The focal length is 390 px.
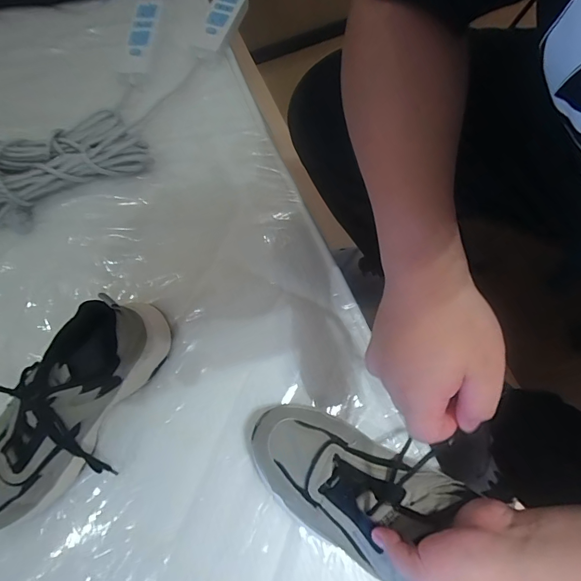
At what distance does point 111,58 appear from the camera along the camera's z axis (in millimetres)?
590

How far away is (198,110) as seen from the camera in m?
0.586

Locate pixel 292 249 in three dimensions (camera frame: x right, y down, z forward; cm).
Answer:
(0.3, -5.6, 53.4)

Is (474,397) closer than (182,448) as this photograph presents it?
Yes

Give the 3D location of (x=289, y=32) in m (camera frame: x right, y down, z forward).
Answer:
(-0.004, -0.806, 1.179)

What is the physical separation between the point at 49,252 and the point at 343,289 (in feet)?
1.349

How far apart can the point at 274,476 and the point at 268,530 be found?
7.4 centimetres

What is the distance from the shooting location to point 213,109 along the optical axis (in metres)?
0.588

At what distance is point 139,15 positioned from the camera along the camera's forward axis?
1.943 ft

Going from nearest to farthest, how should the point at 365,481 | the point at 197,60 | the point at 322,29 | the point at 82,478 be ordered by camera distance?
the point at 365,481
the point at 82,478
the point at 197,60
the point at 322,29

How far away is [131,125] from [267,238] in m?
0.262

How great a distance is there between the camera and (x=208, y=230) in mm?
542

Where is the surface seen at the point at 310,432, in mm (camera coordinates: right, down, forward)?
(20, 143, 406)

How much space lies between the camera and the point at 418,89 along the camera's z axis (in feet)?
0.898

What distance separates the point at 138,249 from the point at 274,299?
19.8 centimetres

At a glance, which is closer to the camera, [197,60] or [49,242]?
[49,242]

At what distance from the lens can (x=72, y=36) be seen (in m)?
0.604

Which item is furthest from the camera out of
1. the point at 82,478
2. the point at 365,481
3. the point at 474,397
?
the point at 82,478

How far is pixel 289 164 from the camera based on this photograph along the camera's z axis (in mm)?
835

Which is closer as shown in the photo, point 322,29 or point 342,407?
point 342,407

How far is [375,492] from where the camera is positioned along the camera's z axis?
0.376 meters

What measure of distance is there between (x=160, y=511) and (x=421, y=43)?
50.0cm

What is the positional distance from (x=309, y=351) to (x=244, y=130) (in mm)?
353
